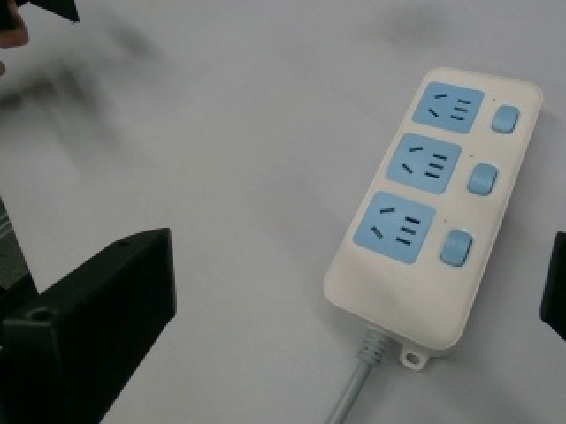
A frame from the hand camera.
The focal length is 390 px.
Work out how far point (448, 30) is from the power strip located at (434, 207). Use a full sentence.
The real-world distance between point (448, 30) and the power strip located at (434, 207) is approximately 6.7 inches.
